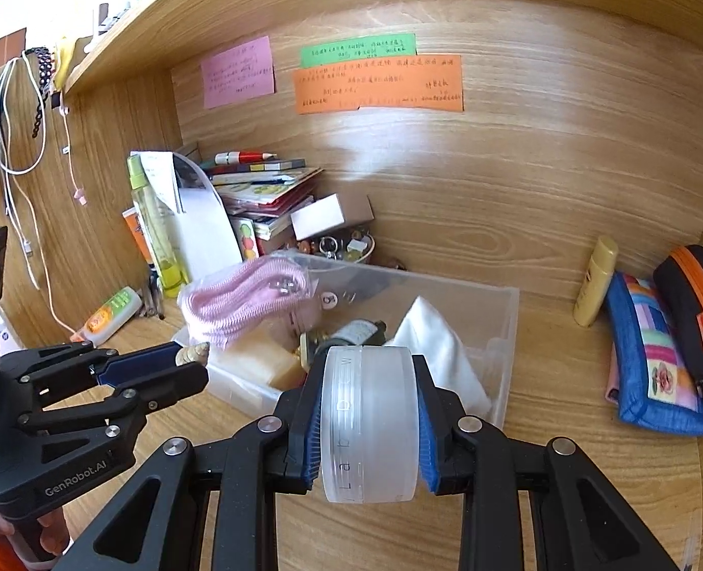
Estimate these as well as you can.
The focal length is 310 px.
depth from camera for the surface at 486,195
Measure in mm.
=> It's roughly 313 millimetres from the lens.
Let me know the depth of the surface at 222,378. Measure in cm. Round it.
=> About 22 centimetres.
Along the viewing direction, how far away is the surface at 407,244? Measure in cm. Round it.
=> Around 39 centimetres.
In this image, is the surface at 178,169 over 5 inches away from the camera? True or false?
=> true
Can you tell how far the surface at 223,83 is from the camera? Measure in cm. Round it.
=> Close to 37 centimetres.
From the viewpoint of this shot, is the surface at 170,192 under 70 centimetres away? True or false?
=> true
